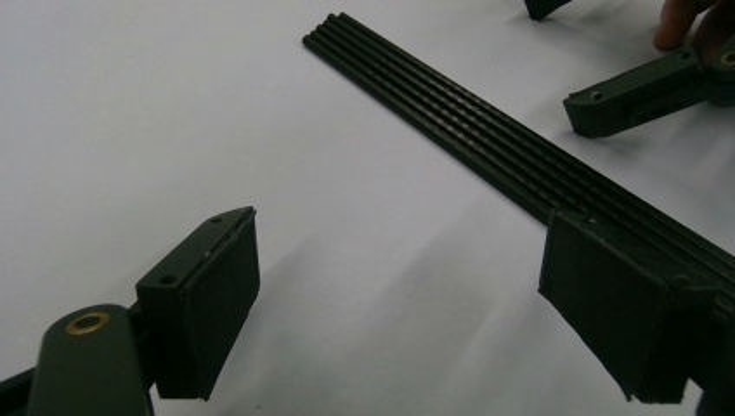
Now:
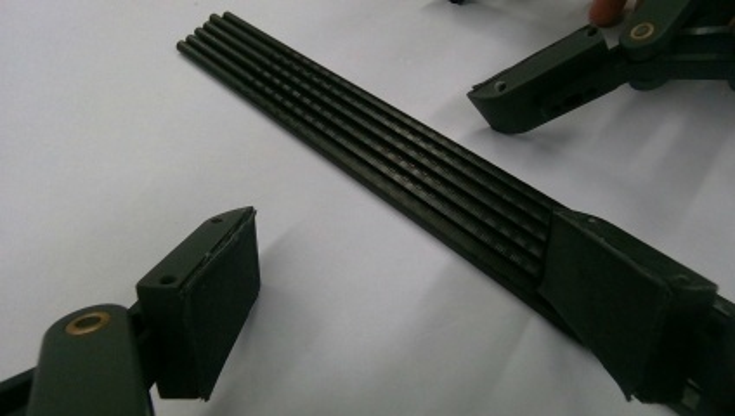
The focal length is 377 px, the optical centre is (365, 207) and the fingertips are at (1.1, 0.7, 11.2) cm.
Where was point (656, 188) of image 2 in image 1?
[718, 192]
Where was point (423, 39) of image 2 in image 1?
[511, 49]
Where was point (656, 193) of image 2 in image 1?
[718, 196]
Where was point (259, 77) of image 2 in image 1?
[376, 71]
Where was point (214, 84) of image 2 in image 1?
[336, 75]
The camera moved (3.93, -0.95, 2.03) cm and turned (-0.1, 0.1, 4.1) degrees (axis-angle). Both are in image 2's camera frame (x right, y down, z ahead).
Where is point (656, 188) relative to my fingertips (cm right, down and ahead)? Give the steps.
Same point in image 1: (718, 192)
Lens distortion: small
With the camera's turn undone = (718, 192) rotated by (0.1, -0.1, -4.1) degrees = (715, 166)
Parallax in x = 715 - 656 = 59 px
Pixels from centre = 715 - 365 = 350 px
Depth = (focal length * move right - pixels from centre * move ahead) / parallax = (377 * 3.93 - 350 * 2.03) / 59 = (1481.61 - 710.5) / 59 = 771.11 / 59 = 13.1 cm
Right of the camera = (x - centre x) * depth / focal length = (656 - 365) * 13.1 / 377 = 10.1 cm
Down from the camera = (y - centre y) * depth / focal length = (188 - 207) * 13.1 / 377 = -0.7 cm
Offset = (right, down, depth) - fingertips = (10.1, -0.7, 13.1) - (1.1, 0.7, 11.2) = (9.0, -1.4, 1.9) cm
Would the fingertips close on that exact spot? no
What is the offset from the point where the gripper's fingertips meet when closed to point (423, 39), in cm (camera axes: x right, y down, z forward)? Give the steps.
Same point in image 1: (511, 49)
Lens distortion: small
With the camera's turn undone = (511, 49) rotated by (0.1, -0.1, -4.1) degrees = (499, 38)
Parallax in x = 499 - 423 = 76 px
Pixels from centre = 499 - 365 = 134 px
Depth = (focal length * move right - pixels from centre * move ahead) / parallax = (377 * 3.93 - 134 * 2.03) / 76 = (1481.61 - 272.02) / 76 = 1209.59 / 76 = 15.9 cm
Right of the camera = (x - centre x) * depth / focal length = (423 - 365) * 15.9 / 377 = 2.4 cm
Down from the camera = (y - centre y) * depth / focal length = (39 - 207) * 15.9 / 377 = -7.1 cm
Offset = (right, down, depth) - fingertips = (2.4, -7.1, 15.9) - (1.1, 0.7, 11.2) = (1.3, -7.8, 4.7) cm
Would the fingertips close on that exact spot? no
